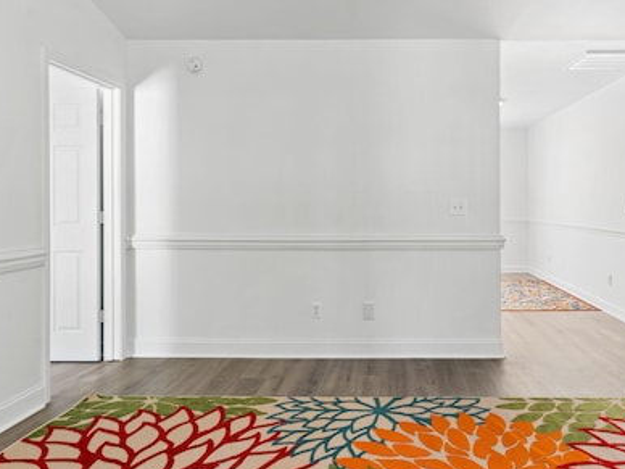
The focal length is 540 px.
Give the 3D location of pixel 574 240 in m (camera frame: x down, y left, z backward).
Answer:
(0.09, -3.51, -6.88)

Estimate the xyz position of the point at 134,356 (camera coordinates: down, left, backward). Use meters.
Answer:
(0.95, 1.37, -4.58)

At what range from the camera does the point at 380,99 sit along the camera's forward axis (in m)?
4.17

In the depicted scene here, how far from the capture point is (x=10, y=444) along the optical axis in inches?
119

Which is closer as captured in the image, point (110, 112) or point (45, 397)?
point (45, 397)

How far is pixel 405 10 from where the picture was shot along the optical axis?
12.3ft

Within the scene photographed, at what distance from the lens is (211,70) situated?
4.39 m

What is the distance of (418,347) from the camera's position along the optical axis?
166 inches

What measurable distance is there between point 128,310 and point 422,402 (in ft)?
8.26

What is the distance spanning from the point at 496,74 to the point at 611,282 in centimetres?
305

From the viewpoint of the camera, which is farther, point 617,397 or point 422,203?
point 422,203

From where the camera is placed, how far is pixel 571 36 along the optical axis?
3.91m

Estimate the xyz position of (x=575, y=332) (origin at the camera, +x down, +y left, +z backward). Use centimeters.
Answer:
(91, -244, -479)

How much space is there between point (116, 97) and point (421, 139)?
7.78ft

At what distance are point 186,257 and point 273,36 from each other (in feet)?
6.11

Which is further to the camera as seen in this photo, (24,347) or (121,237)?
(121,237)

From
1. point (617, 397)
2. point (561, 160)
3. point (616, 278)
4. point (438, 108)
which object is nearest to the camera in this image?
point (617, 397)

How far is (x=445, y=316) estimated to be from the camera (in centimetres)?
419

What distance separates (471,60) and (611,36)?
1.12m

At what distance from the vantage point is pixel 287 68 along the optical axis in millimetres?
4279

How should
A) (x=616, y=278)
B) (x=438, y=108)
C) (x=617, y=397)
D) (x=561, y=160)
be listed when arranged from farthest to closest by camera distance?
(x=561, y=160) → (x=616, y=278) → (x=438, y=108) → (x=617, y=397)

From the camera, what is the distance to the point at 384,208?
4.23 meters

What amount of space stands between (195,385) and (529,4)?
11.3 feet
